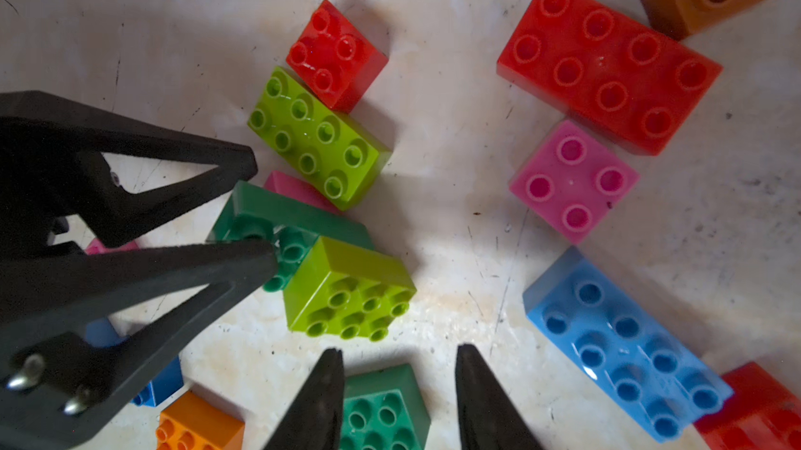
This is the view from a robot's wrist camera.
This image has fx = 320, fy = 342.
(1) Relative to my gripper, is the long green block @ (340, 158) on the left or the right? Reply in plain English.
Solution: Aligning the TCP with the long green block @ (340, 158) requires a shift to the left.
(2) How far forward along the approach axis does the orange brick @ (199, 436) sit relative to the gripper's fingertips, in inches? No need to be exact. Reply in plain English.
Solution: The approach depth from the fingertips to the orange brick @ (199, 436) is about 2in.
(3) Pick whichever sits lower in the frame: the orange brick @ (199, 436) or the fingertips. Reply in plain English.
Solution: The orange brick @ (199, 436) is lower in the frame.
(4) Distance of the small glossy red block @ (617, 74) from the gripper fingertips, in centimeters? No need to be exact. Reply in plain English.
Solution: The small glossy red block @ (617, 74) sits 12cm from the gripper's fingertips.
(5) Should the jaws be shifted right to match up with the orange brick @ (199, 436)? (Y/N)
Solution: N.
